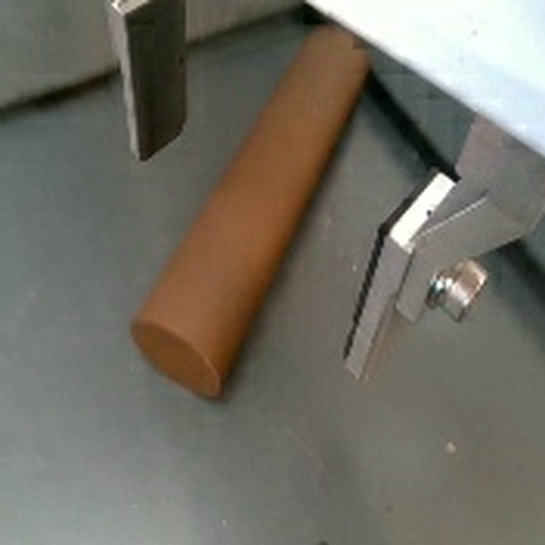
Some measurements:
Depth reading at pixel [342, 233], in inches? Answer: 8.0
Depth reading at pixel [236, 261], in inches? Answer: 6.4
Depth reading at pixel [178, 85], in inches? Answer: 5.3
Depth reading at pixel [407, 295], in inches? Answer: 4.4
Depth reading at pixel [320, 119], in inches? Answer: 8.2
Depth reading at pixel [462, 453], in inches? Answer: 6.2
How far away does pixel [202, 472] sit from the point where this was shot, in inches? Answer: 5.8
